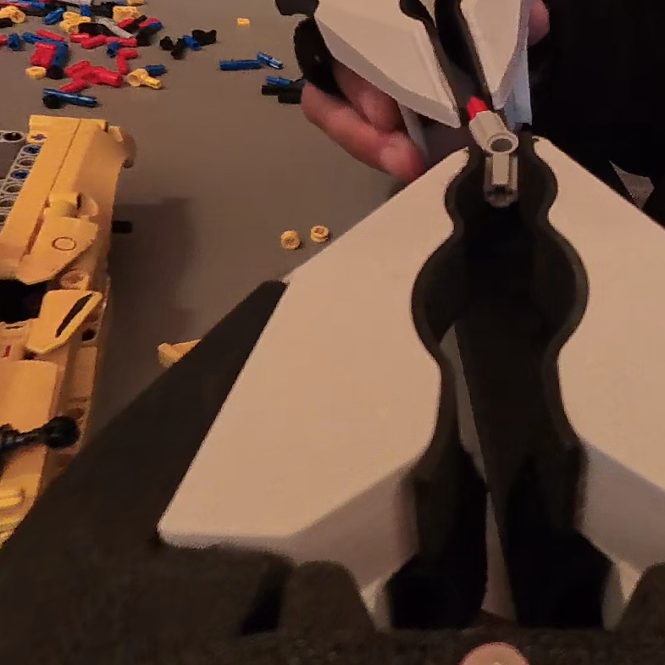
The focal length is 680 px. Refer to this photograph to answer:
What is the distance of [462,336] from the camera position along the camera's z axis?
265mm

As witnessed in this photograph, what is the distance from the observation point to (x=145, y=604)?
0.227ft

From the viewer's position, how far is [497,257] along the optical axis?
280 mm

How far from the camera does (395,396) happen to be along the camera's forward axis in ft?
0.264

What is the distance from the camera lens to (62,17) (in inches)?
17.51

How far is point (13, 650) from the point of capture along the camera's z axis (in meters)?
0.069

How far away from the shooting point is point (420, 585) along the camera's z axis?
206mm
